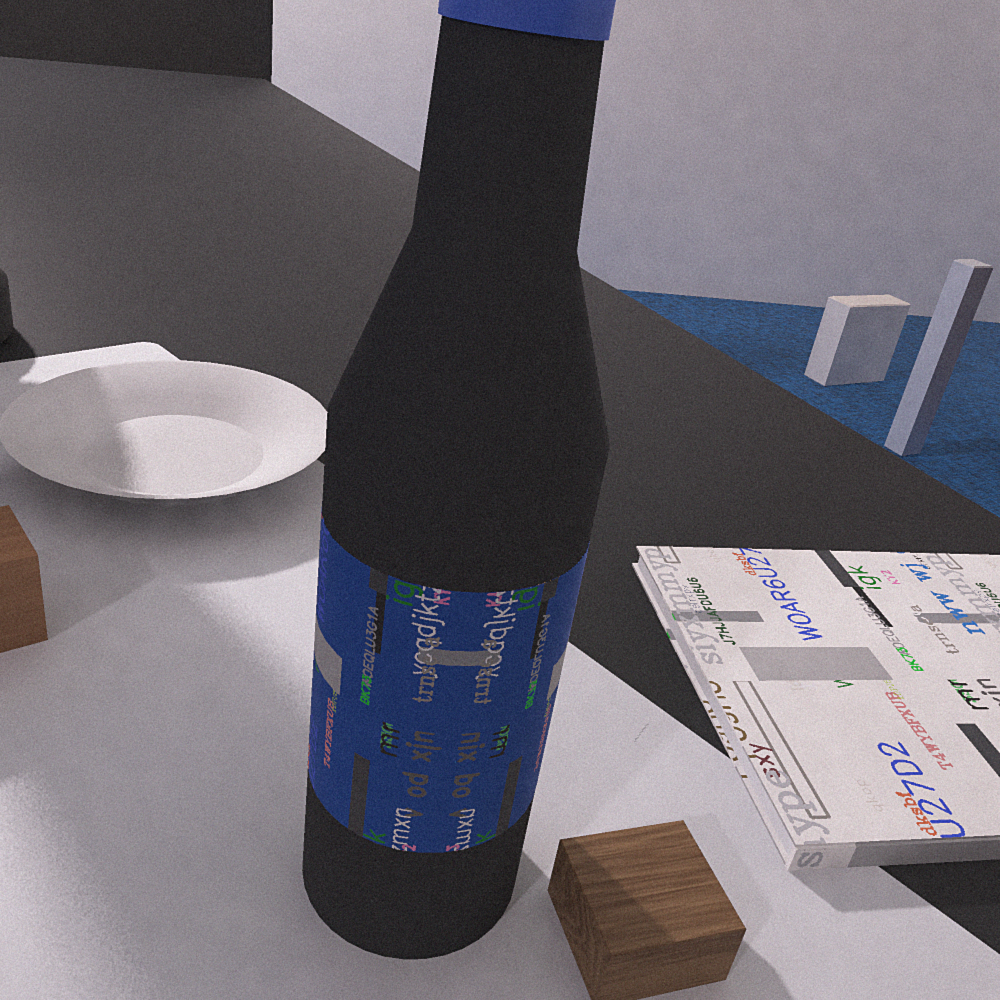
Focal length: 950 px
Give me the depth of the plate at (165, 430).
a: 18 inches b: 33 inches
a
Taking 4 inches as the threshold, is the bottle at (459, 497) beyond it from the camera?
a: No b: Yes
b
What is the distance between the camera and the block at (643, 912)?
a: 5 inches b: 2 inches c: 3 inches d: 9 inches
d
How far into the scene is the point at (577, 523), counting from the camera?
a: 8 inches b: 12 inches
a
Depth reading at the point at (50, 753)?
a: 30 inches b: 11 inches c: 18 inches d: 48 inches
b
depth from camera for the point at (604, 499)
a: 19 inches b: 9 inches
a
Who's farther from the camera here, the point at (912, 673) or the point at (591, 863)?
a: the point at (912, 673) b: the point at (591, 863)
a
